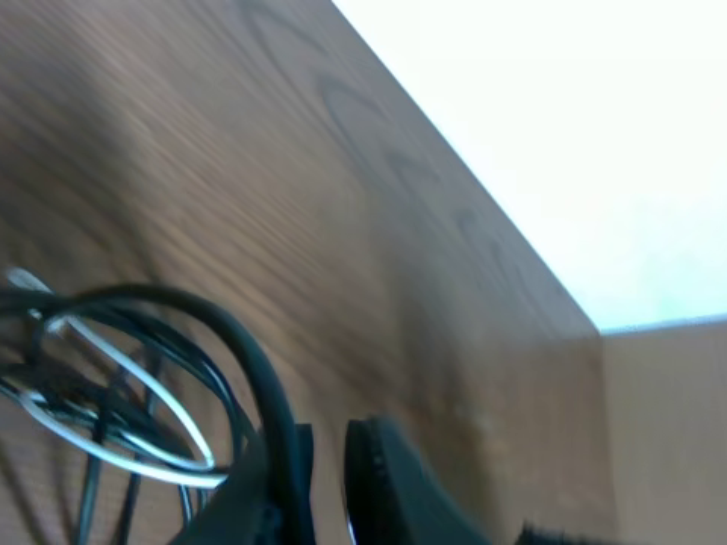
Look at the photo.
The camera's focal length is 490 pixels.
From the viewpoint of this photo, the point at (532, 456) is 0.63 m away.
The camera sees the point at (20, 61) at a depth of 0.23 m.
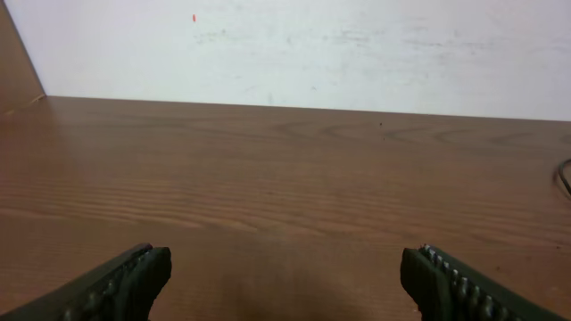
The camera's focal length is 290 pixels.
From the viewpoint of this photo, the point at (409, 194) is 0.39 m away.
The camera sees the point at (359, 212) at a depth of 0.35 m.
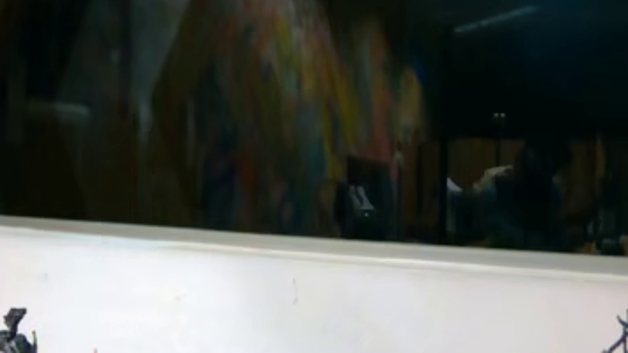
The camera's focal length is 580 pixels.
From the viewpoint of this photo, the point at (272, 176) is 0.93 m away.
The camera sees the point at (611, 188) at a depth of 0.76 m.
